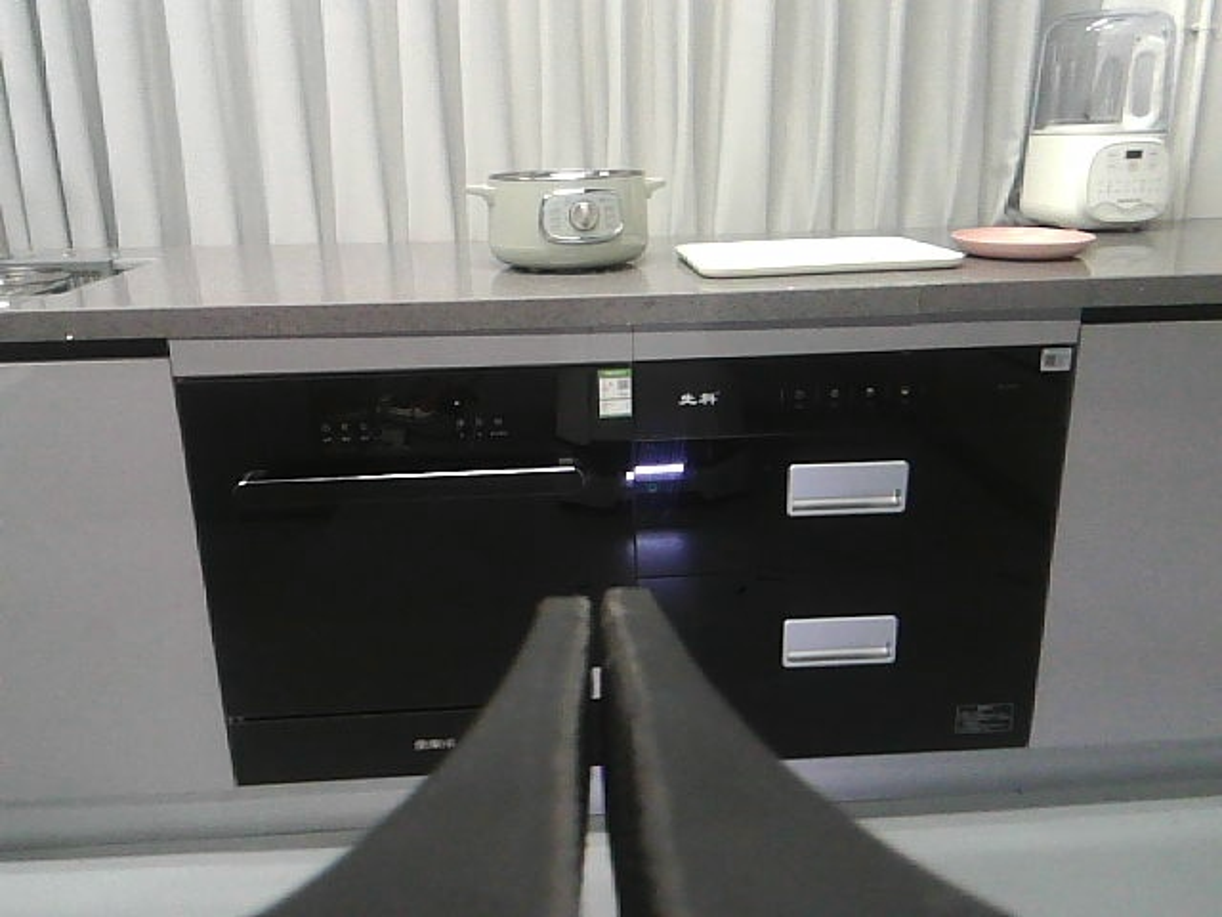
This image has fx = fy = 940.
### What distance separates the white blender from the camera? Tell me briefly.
From where the picture was taken, the white blender is about 62.1 inches away.

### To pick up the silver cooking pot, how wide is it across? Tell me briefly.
The silver cooking pot measures 5.3 inches across.

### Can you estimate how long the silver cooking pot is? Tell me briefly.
Measured along its longest side, the silver cooking pot is about 9.0 inches.

